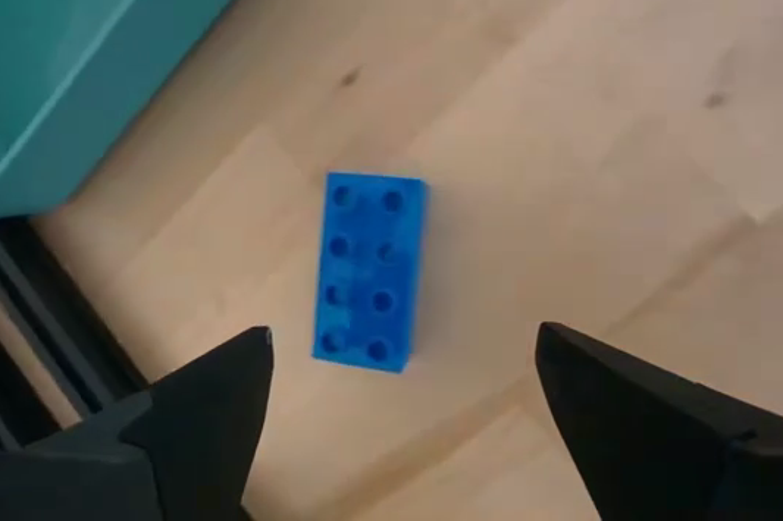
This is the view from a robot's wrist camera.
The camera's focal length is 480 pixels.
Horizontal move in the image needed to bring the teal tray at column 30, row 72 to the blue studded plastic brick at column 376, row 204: right.
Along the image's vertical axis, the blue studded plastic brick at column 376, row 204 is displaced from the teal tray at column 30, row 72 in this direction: down.
